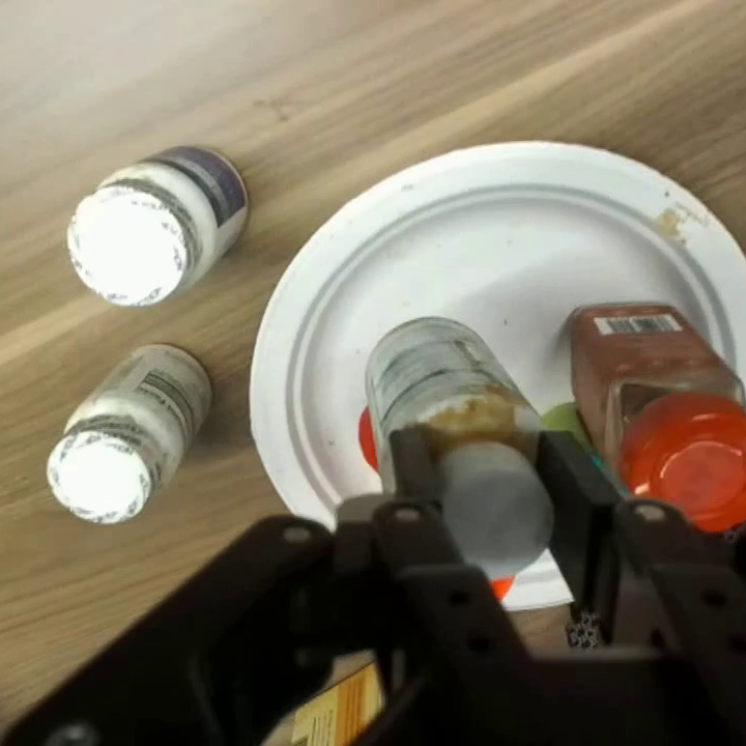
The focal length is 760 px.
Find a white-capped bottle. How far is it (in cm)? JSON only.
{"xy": [134, 423], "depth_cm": 28.8}
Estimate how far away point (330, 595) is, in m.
0.117
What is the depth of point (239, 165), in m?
0.313
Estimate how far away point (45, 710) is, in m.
0.085
